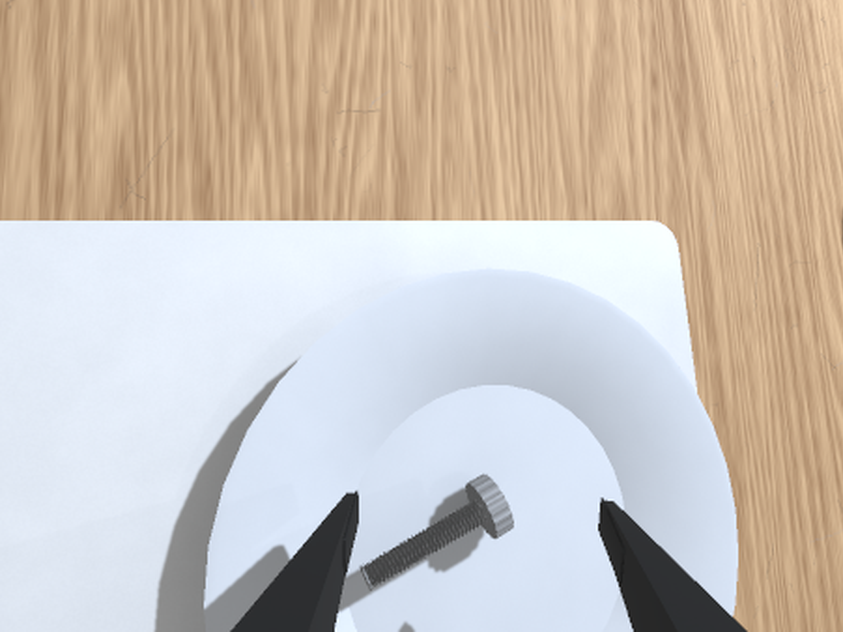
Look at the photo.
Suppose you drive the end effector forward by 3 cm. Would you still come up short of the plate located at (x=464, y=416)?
Yes
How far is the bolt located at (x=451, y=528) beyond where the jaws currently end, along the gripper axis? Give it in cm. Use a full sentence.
The approach-axis offset between the TCP and the bolt located at (x=451, y=528) is 1.8 cm.
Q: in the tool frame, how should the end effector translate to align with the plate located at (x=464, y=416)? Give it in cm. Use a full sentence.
Pointing the fingers straight at the plate located at (x=464, y=416) calls for a shift of 0.3 cm left and 0.6 cm up.
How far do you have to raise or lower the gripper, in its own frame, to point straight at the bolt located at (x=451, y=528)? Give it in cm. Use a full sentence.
On the wrist cam picture, the bolt located at (x=451, y=528) is away from where the fingers aim, vertically, by 1.9 cm down.
